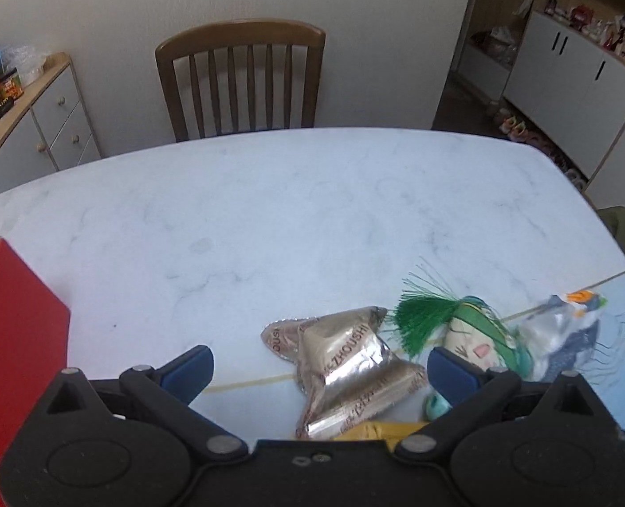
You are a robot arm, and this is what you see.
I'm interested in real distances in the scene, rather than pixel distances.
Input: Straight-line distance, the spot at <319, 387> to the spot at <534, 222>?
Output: 340 mm
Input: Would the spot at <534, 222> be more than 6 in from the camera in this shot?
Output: Yes
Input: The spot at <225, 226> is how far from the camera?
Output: 307 mm
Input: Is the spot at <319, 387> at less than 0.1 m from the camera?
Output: No
